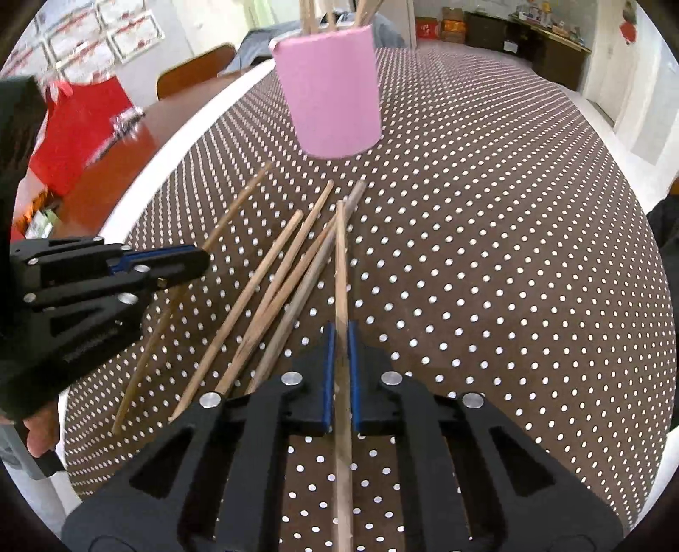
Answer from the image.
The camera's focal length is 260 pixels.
(1) In this picture, how far from the camera is the dotted tablecloth at (x=487, y=221) in millimetres?
Solution: 163 mm
(2) Can you tell me whether pixel (x=255, y=96) or pixel (x=372, y=114) is closer to the camera?
Solution: pixel (x=372, y=114)
(3) Tell me: pixel (x=167, y=358) or pixel (x=327, y=190), which is nearer the camera?
Solution: pixel (x=167, y=358)
(4) How much distance separates the camera from pixel (x=392, y=350) in millimetres?
Solution: 133 mm
(5) Say the depth of pixel (x=354, y=223). Measure in millimetres.
Solution: 177 mm
(6) Distance of pixel (x=503, y=170) from camera < 400 mm?
Solution: yes
